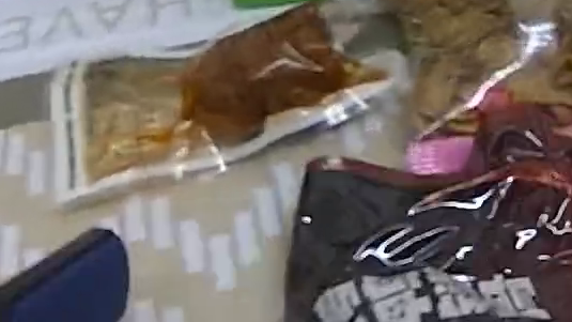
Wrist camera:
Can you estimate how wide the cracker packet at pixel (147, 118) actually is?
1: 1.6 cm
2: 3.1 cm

2

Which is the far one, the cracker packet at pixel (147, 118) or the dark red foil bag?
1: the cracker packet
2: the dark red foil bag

1

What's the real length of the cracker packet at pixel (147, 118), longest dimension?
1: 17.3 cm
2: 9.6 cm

2

